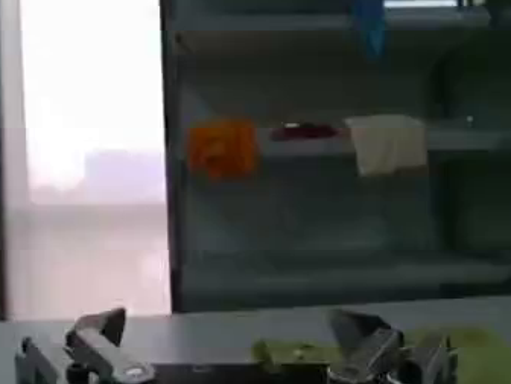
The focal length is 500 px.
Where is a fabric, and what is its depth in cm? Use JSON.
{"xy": [387, 134], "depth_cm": 133.6}
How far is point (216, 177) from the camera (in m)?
1.32
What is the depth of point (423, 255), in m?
1.57
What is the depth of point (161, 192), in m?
1.90
